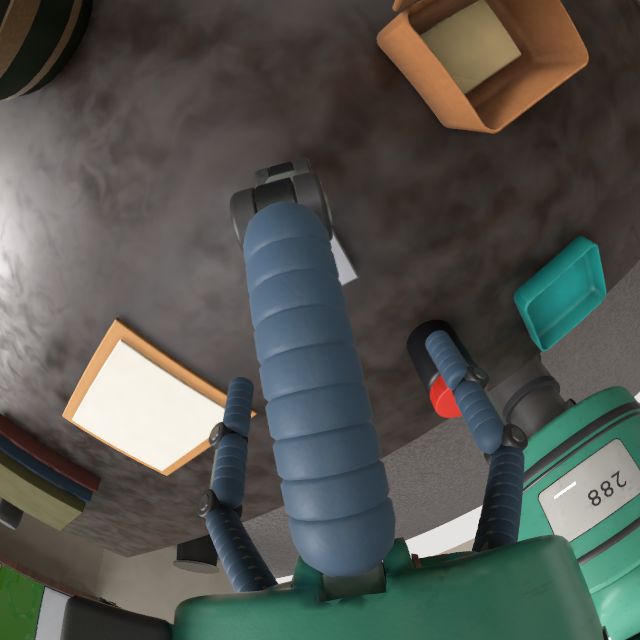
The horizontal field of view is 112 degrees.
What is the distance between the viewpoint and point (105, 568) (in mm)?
1902

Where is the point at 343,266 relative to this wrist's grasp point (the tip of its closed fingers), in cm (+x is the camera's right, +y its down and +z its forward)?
(1.5, -3.8, 7.0)

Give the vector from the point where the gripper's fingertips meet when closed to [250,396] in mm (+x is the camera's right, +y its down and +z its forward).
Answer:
(-44, 48, 11)

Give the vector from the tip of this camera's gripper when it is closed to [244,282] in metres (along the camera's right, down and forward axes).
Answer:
(-0.065, -0.028, 0.086)

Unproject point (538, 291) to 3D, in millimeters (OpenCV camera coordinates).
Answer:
(209, -27, 264)

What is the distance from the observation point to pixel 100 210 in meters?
0.212

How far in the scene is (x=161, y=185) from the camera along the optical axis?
0.689ft

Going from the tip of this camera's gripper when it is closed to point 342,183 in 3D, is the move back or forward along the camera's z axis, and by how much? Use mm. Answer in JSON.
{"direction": "forward", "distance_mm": 48}

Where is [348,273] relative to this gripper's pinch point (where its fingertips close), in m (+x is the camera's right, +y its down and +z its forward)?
(0.019, -0.033, 0.073)

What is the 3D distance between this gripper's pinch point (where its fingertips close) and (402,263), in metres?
0.120

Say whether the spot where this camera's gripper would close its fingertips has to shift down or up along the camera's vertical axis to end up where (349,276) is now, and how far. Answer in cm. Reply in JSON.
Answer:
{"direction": "up", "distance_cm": 3.1}

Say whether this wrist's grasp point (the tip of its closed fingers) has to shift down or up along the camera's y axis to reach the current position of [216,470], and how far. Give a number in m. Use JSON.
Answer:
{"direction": "down", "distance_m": 0.076}

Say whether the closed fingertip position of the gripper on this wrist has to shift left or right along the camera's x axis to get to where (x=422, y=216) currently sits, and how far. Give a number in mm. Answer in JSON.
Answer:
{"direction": "right", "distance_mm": 79}

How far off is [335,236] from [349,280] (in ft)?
0.125

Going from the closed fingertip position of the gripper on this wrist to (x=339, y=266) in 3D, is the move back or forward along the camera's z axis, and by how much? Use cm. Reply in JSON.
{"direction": "forward", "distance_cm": 6.9}

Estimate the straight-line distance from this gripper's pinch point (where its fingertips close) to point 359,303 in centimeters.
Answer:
11.3

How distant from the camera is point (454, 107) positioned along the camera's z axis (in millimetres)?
159

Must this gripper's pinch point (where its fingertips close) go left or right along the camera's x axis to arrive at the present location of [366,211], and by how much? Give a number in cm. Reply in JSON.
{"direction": "right", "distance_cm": 3.2}
